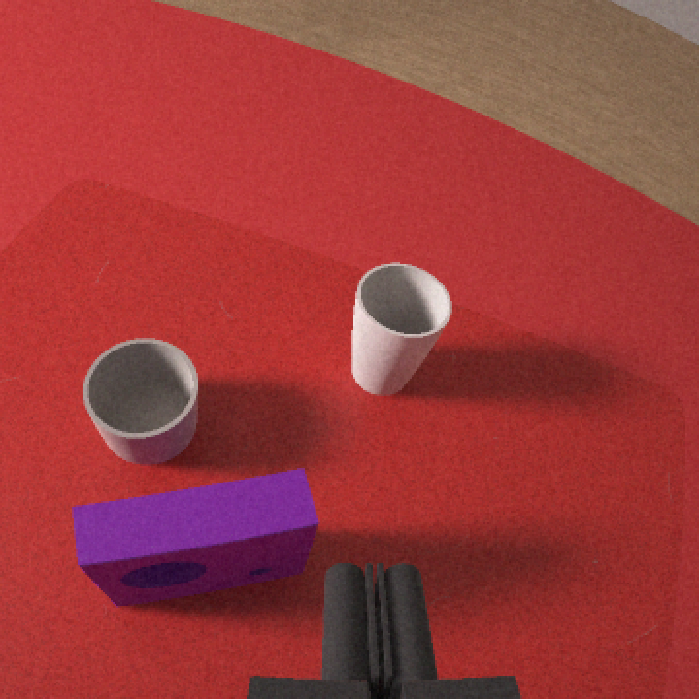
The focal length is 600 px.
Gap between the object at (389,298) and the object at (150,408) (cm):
7.8
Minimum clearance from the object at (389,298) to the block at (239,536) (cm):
7.9
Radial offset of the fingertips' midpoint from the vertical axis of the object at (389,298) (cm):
16.1
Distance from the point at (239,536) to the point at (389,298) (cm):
15.5
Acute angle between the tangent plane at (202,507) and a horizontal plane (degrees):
0
